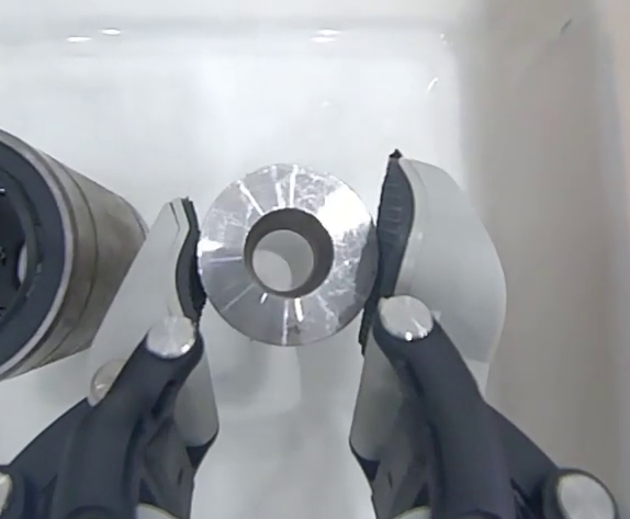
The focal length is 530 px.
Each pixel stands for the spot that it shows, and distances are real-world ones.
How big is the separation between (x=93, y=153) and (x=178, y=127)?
28 mm

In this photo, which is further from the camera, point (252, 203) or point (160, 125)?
point (160, 125)

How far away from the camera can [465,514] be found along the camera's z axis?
0.214 feet

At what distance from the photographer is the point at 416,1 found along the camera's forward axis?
159 millimetres

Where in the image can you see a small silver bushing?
(336, 227)

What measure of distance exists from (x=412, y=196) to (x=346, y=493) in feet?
0.337

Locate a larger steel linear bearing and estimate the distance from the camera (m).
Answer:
(83, 249), 0.099 m

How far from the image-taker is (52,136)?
163 millimetres

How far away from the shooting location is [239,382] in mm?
165

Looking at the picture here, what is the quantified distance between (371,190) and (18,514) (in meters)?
0.128

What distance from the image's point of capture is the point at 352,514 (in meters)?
0.167

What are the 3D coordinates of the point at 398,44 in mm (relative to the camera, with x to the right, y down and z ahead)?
(27, -73, 171)

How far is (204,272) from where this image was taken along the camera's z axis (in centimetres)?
11.2

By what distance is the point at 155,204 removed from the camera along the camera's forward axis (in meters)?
0.165

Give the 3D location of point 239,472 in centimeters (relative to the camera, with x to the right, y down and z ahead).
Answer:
(-2.4, 6.4, 16.4)

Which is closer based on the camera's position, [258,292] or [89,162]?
[258,292]

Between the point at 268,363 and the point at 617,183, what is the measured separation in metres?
0.109

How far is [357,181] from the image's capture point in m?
0.170

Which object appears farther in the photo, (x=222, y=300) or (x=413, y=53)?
(x=413, y=53)
